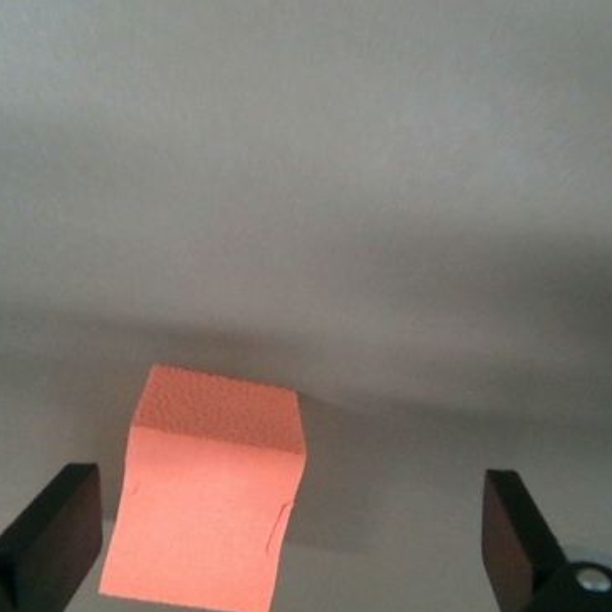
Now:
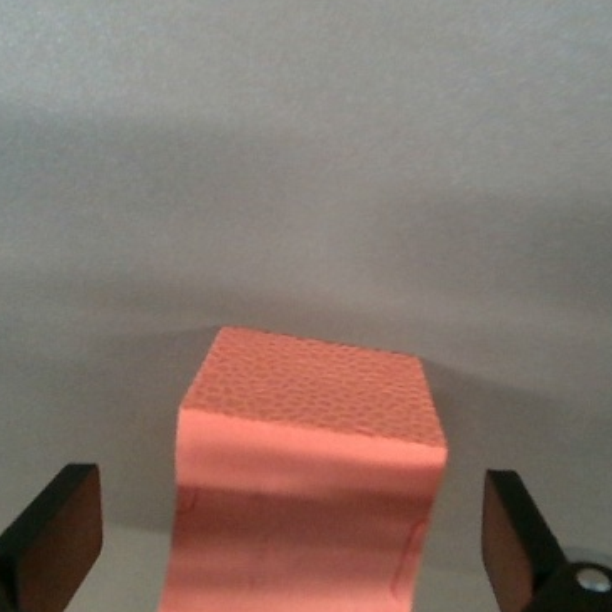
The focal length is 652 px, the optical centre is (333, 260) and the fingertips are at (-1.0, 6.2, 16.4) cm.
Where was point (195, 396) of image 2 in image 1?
[140, 417]
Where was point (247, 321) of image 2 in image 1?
[172, 359]
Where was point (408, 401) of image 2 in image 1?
[284, 422]
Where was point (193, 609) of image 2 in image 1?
[130, 566]
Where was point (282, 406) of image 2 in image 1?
[199, 425]
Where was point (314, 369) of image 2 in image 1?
[220, 398]
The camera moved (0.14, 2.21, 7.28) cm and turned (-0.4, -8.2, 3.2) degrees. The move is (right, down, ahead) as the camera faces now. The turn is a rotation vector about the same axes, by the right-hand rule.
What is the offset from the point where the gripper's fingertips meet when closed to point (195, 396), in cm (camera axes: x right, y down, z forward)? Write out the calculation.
Same point in image 1: (140, 417)
Lens distortion: small
Corrected for the turn = (140, 417) rotated by (0.4, 8.2, -3.2) degrees = (247, 415)
Shift in x = 247 - 195 = 52 px
Pixels from centre = 247 - 333 = -86 px
Depth = (focal length × move right - pixels from centre × move ahead) / shift = (652 × 0.14 - (-86) × 7.28) / 52 = (91.28 - (-626.08)) / 52 = 717.36 / 52 = 13.8 cm
Right of the camera = (x - centre x) × depth / focal length = (195 - 333) × 13.8 / 652 = -2.9 cm
Down from the camera = (y - centre y) × depth / focal length = (396 - 260) × 13.8 / 652 = 2.9 cm
Offset = (right, down, depth) - fingertips = (-2.9, 2.9, 13.8) - (-1.0, 6.2, 16.4) = (-1.9, -3.3, -2.6) cm
Between the fingers? no
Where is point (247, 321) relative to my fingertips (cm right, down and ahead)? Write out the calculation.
Same point in image 1: (172, 359)
Lens distortion: small
Corrected for the turn = (172, 359) rotated by (0.4, 8.2, -3.2) degrees = (274, 358)
Shift in y = 358 - 321 = 37 px
Pixels from centre = 358 - 260 = 98 px
Depth = (focal length × move down - pixels from centre × move ahead) / shift = (652 × 2.21 - 98 × 7.28) / 37 = (1440.92 - 713.44) / 37 = 727.48 / 37 = 19.7 cm
Right of the camera = (x - centre x) × depth / focal length = (247 - 333) × 19.7 / 652 = -2.6 cm
Down from the camera = (y - centre y) × depth / focal length = (321 - 260) × 19.7 / 652 = 1.8 cm
Offset = (right, down, depth) - fingertips = (-2.6, 1.8, 19.7) - (-1.0, 6.2, 16.4) = (-1.6, -4.4, 3.3) cm
Between the fingers? no
